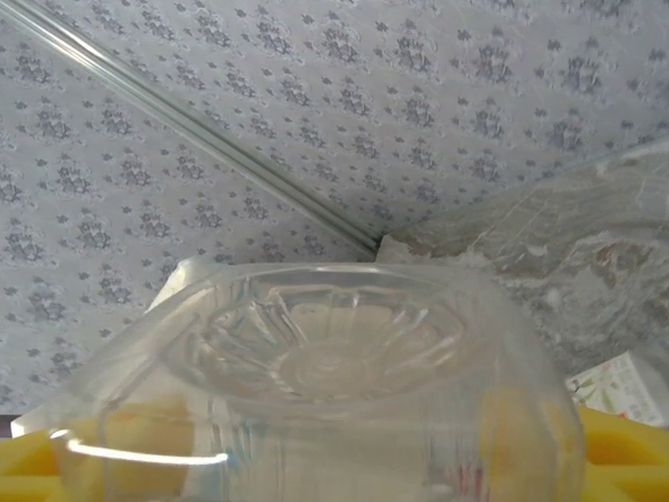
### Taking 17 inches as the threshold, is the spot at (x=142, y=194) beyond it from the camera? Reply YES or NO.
YES

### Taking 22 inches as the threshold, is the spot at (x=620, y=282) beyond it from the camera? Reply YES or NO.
NO

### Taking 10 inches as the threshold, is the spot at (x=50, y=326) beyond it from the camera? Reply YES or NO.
YES

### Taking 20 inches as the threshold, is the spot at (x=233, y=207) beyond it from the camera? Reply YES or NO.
YES

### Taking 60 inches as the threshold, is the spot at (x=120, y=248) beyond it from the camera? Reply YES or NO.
NO

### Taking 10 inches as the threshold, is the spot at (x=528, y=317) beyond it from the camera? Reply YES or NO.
YES

